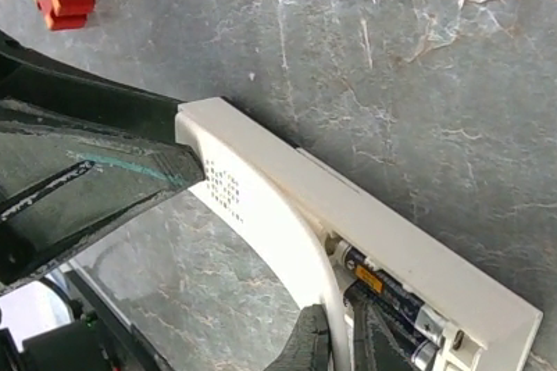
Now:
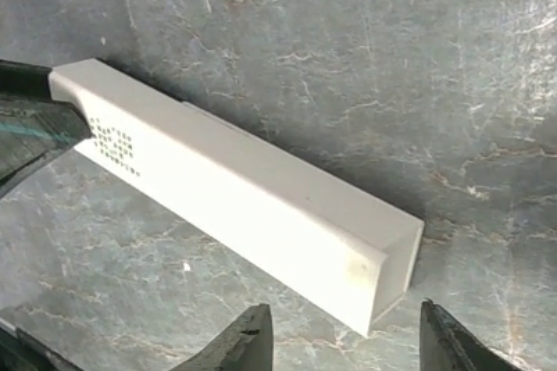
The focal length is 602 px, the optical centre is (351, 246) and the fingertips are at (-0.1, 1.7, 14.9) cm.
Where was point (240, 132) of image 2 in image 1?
[374, 203]
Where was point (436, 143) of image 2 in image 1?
out of view
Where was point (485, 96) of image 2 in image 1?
out of view
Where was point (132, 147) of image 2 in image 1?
[239, 194]
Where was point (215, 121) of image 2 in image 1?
[346, 185]
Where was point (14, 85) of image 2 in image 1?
[148, 117]
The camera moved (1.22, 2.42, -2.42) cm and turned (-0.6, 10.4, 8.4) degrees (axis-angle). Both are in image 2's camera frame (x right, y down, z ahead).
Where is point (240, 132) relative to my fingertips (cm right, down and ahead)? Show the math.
In image 1: (374, 203)
Lens distortion: small
Without the rotation = (374, 203) rotated by (0.6, -10.4, -8.4) degrees = (257, 201)
Parallax in y = 201 − 132 = 69 px
Pixels from centre = 201 − 246 = -45 px
Depth = (focal length × move down − pixels from centre × move ahead) ÷ parallax = (602 × 2.42 − (-45) × (-2.42)) ÷ 69 = (1456.84 − 108.9) ÷ 69 = 1347.94 ÷ 69 = 19.5 cm
Right of the camera = (x − centre x) × depth ÷ focal length = (240 − 351) × 19.5 ÷ 602 = -3.6 cm
Down from the camera = (y − centre y) × depth ÷ focal length = (132 − 246) × 19.5 ÷ 602 = -3.7 cm
Offset = (right, down, depth) − fingertips = (-3.6, -3.7, 19.5) − (-0.1, 1.7, 14.9) = (-3.5, -5.4, 4.6) cm
Between the fingers? no
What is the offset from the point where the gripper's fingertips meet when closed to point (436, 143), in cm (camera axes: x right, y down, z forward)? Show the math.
In image 1: out of view, so can't triangulate
Depth ≈ 15.9 cm
Right of the camera = (x − centre x) × depth ÷ focal length = (436 − 351) × 15.9 ÷ 602 = 2.2 cm
Down from the camera = (y − centre y) × depth ÷ focal length = (143 − 246) × 15.9 ÷ 602 = -2.7 cm
Offset = (right, down, depth) − fingertips = (2.2, -2.7, 15.9) − (-0.1, 1.7, 14.9) = (2.3, -4.4, 1.0) cm
Between the fingers? no
